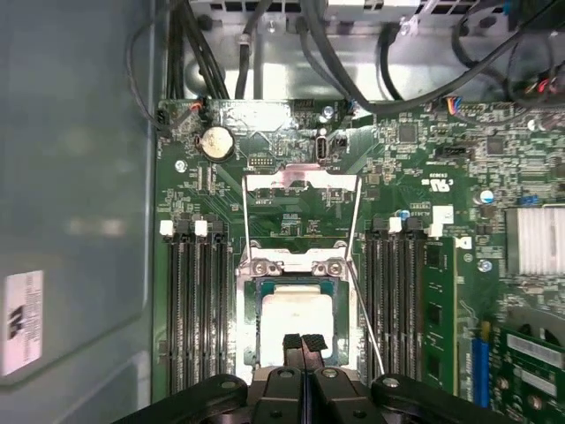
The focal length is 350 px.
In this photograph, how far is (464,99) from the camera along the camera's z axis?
9.48 inches

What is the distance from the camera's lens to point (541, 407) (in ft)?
0.56

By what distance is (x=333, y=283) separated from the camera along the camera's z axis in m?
0.22

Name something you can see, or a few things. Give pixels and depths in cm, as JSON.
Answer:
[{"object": "cpu", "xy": [297, 316], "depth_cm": 21.2}]

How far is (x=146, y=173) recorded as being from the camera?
21.7cm

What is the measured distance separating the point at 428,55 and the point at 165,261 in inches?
8.93

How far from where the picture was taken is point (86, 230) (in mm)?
149

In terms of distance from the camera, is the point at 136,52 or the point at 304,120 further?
the point at 304,120

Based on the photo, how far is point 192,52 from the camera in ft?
0.80

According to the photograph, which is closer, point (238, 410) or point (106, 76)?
point (238, 410)

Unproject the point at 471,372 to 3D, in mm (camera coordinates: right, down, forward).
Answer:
(121, 99, 219)

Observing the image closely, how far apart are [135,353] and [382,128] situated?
20.4cm

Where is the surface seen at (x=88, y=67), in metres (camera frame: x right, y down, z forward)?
(-0.084, -0.065, 0.151)

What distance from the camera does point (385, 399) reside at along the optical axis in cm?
10.5

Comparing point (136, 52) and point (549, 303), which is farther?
point (549, 303)

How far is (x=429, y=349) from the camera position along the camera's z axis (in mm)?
207

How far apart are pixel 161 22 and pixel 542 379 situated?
0.30 meters

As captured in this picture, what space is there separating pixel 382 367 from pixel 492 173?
143mm
